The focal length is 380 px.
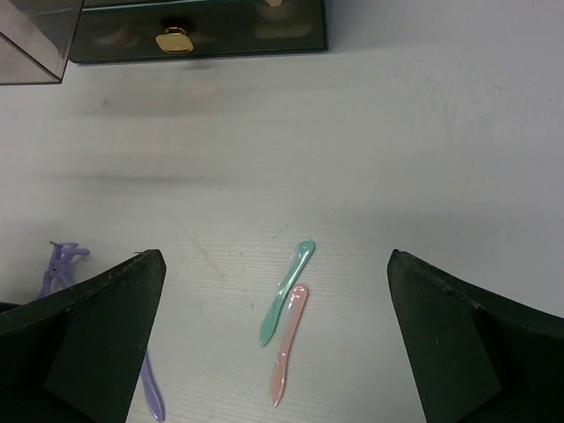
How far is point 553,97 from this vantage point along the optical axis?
359 mm

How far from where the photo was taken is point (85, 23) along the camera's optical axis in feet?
1.306

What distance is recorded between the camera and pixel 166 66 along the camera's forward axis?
1.476 ft

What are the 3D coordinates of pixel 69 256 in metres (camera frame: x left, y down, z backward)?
(0.230, 0.049, -0.399)

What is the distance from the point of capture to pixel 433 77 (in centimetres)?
38.6

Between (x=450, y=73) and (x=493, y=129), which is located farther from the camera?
(x=450, y=73)

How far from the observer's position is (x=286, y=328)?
1.119 ft

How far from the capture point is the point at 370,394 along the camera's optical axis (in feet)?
1.037

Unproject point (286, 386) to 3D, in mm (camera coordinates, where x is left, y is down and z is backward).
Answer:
(-4, 152, -329)

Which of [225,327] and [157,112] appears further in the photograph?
[157,112]

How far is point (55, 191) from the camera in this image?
16.79 inches

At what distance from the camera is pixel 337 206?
1.199ft

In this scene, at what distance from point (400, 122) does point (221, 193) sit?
195mm

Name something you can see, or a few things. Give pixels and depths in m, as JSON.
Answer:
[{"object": "mint stick", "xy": [286, 279], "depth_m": 0.354}, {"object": "pink stick", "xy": [288, 345], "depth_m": 0.337}]

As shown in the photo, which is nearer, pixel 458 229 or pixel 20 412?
pixel 20 412

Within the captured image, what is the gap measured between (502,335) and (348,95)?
0.356 meters

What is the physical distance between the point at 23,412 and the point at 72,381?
15 mm

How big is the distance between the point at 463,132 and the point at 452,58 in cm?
8.5
